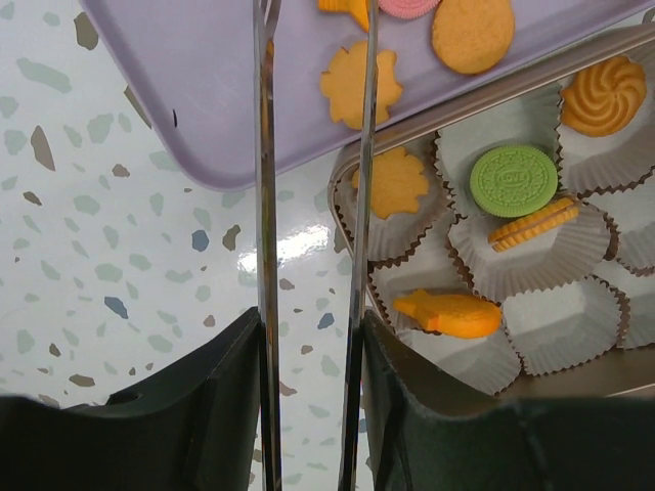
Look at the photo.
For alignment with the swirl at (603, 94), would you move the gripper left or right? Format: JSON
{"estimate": "right"}
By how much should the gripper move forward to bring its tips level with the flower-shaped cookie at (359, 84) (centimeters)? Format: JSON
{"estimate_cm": 12.4}
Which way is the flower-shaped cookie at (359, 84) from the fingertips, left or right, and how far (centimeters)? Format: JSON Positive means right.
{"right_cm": 2.3}
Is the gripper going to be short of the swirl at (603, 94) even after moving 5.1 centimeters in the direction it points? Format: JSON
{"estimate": true}
